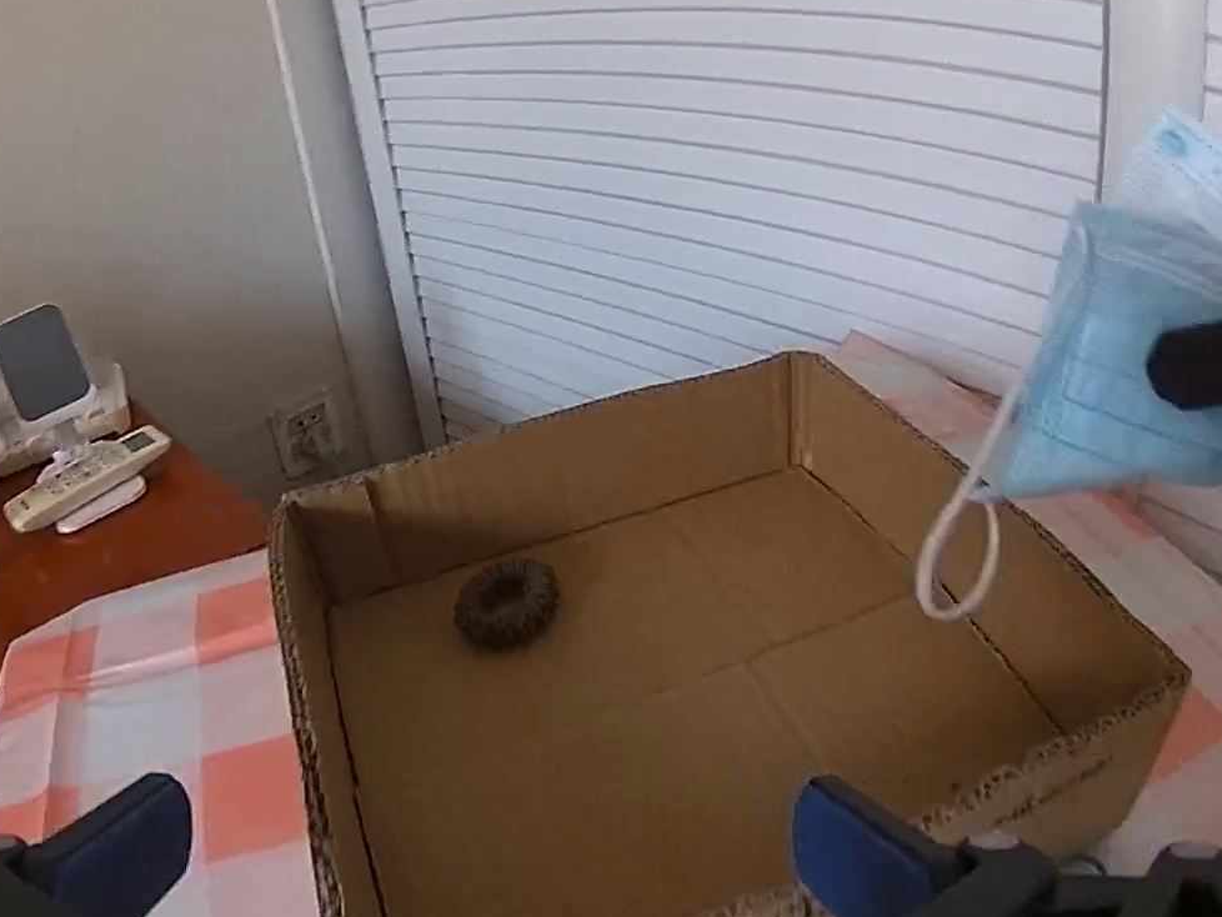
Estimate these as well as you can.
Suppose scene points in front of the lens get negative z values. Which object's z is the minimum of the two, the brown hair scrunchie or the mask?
the brown hair scrunchie

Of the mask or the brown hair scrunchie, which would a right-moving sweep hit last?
the mask

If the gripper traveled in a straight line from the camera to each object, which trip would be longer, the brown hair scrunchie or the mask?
the brown hair scrunchie

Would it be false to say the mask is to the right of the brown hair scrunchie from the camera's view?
no

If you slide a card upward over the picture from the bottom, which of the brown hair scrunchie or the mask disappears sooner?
the brown hair scrunchie

